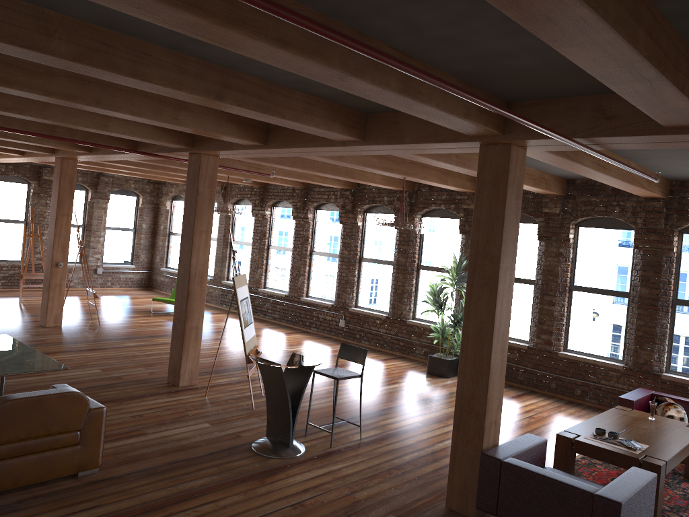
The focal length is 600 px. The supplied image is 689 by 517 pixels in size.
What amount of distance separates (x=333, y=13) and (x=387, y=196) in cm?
863

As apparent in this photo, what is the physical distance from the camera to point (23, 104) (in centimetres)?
620

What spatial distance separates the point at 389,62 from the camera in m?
2.69

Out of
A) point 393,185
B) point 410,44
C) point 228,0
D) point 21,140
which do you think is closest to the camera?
point 228,0

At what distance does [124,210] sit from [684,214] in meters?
14.1

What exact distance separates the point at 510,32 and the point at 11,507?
4678 mm

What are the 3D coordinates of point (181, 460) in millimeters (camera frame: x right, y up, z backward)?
(-1499, -2111, -5478)

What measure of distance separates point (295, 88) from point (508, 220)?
6.81 feet

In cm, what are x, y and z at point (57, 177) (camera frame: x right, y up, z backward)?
(-522, 97, -1085)

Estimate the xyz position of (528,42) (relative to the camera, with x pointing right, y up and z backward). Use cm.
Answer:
(103, 105, -333)

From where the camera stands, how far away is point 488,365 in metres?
4.85

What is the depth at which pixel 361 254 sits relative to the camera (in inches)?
486

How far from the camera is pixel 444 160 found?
6773mm

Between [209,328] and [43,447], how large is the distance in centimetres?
757

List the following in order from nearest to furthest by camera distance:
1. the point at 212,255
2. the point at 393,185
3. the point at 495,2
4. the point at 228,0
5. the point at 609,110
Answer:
the point at 495,2 < the point at 228,0 < the point at 609,110 < the point at 393,185 < the point at 212,255

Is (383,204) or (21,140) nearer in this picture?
(21,140)

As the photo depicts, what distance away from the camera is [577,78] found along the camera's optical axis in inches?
155

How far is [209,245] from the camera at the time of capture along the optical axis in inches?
316

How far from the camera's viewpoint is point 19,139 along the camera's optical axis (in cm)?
889

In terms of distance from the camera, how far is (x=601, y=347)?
29.6ft

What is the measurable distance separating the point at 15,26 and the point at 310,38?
175 centimetres

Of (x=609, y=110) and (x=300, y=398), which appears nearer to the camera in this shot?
(x=609, y=110)
